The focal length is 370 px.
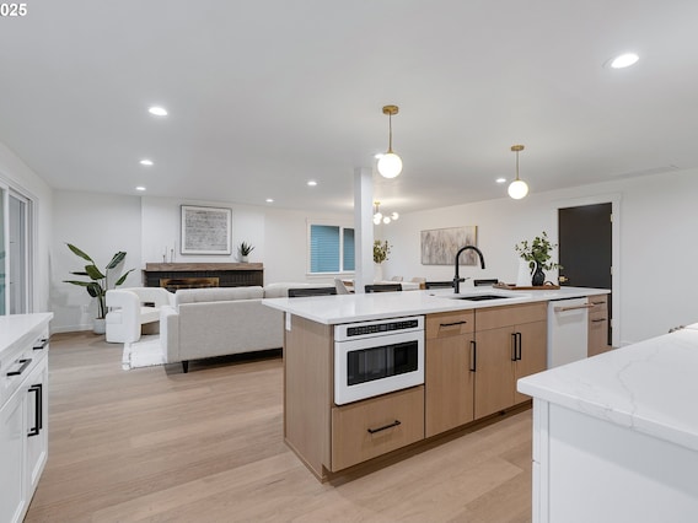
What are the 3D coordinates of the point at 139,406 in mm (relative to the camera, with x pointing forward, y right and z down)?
(3080, -1705, 1190)

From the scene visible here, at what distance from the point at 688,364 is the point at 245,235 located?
295 inches

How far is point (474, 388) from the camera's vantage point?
8.07ft

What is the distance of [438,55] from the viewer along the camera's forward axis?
2.09 meters

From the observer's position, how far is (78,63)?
2.25m

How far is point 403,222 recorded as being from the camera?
30.2 ft

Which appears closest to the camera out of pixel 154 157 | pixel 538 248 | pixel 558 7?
pixel 558 7

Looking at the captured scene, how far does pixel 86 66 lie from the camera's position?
2.29m

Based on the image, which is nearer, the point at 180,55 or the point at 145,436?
the point at 180,55

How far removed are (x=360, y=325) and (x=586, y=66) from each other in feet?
6.71

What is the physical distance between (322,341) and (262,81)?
174cm

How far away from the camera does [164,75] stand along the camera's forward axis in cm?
238

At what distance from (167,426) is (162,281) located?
4.72 meters

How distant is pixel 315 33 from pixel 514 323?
7.51 ft

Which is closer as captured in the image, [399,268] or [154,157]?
[154,157]

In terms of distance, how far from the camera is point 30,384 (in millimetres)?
1705

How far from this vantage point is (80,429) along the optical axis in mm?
2687

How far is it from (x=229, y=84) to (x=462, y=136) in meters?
2.12

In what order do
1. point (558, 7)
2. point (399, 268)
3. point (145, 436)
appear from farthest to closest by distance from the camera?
point (399, 268)
point (145, 436)
point (558, 7)

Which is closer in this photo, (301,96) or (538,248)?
(301,96)

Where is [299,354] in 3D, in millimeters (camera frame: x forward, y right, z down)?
(2219, -294, 556)

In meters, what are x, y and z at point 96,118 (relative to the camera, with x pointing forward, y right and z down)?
(3.12, -2.07, -1.18)

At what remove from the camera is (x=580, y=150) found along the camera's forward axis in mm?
3795
